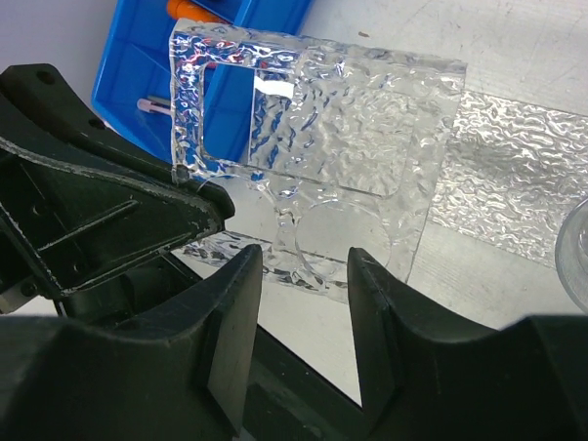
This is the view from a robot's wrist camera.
Is the blue bin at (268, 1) inside 0.2 m of the manipulator's finger tips? Answer: no
How far is the orange tube in front of your fingers, counting only the gripper's forward direction (meters)? Answer: 0.398 m
I need to line up with the orange tube. How far sideways (meters)? Answer: left by 0.153 m
